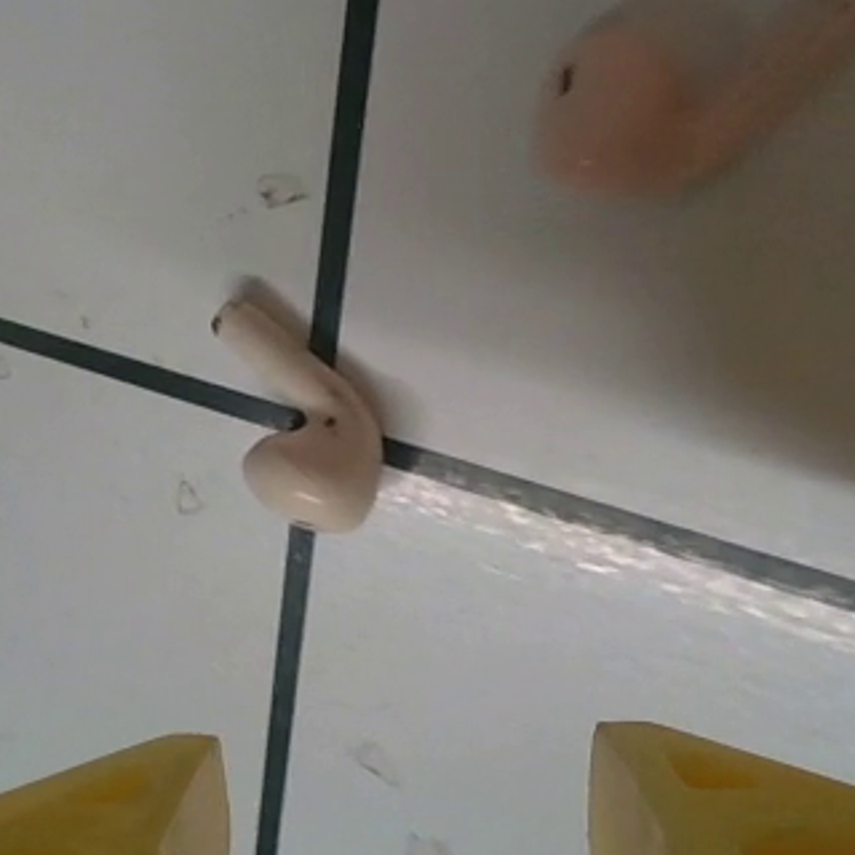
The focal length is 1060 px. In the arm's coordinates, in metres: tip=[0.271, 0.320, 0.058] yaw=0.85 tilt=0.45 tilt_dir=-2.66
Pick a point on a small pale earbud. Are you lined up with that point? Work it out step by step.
Small pale earbud: at (313, 471)
Going straight down, the gripper lands at: (546, 570)
Gap right in the image ≈ -0.025 m
Gap up in the image ≈ 0.014 m
Image right, in the arm's axes = (cos(yaw), sin(yaw)) = (cos(0.85), sin(0.85)) = (0.660, 0.751)
Image up, in the arm's axes = (-sin(yaw), cos(yaw)) = (-0.751, 0.660)
Move = gap right · image right + gap up · image up = -0.025 · (0.660, 0.751) + 0.014 · (-0.751, 0.660) = (-0.027, -0.010) m
New position = tip + move = (0.271, 0.320) + (-0.027, -0.010) = (0.244, 0.310) m
Distance to move = √((-0.027)² + (-0.010)²) = 0.029 m
Lined up (within 0.02 m)? 0.029 ≥ 0.02, so no
